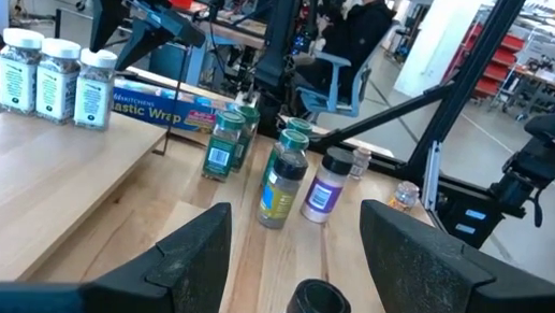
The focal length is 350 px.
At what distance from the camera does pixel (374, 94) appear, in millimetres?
Approximately 4200mm.
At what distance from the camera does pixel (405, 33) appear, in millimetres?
Approximately 4718mm.
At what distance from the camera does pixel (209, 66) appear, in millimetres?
Approximately 2616mm.
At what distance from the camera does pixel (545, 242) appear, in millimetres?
Approximately 2690mm.
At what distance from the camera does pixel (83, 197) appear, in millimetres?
Approximately 363mm.
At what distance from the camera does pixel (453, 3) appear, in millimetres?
Approximately 3951mm.
